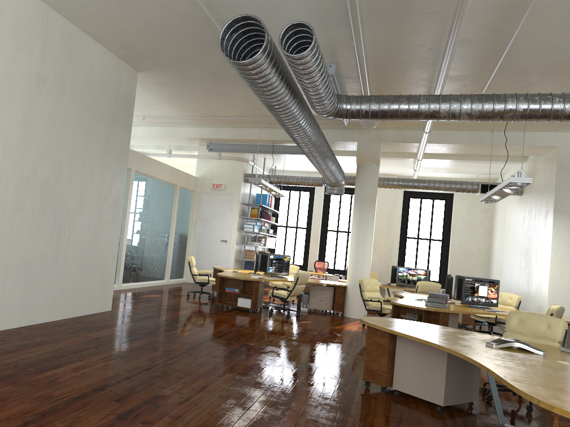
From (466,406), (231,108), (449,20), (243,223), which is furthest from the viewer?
(243,223)

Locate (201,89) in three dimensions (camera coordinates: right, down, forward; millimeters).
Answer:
(-1639, -2478, 9851)

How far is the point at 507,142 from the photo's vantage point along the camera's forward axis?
11768 millimetres

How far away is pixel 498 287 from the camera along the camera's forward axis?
10370 mm

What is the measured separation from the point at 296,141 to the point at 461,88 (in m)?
2.83

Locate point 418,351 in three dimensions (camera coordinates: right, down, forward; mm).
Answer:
(1366, 1442, 5625)

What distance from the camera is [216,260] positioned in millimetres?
16166

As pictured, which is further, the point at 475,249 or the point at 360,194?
the point at 475,249

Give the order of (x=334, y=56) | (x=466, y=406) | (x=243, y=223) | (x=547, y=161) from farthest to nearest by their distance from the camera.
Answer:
(x=243, y=223), (x=547, y=161), (x=334, y=56), (x=466, y=406)

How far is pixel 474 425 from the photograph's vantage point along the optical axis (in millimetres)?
5155

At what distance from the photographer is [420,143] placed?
465 inches

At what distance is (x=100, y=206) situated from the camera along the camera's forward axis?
8067 mm

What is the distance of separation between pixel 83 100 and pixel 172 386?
476 centimetres

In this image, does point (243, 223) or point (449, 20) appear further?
point (243, 223)

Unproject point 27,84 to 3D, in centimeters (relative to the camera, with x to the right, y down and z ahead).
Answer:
(-336, -171, 610)

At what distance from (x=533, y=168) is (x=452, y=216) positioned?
5.33 m

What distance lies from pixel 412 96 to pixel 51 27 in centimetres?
503

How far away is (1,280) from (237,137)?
26.1 feet

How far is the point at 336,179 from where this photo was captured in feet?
44.4

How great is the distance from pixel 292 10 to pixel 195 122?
6718 millimetres

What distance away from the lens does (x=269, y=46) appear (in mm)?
5299

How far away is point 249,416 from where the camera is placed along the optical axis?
4.33 metres

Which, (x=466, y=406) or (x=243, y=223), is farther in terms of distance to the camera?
(x=243, y=223)
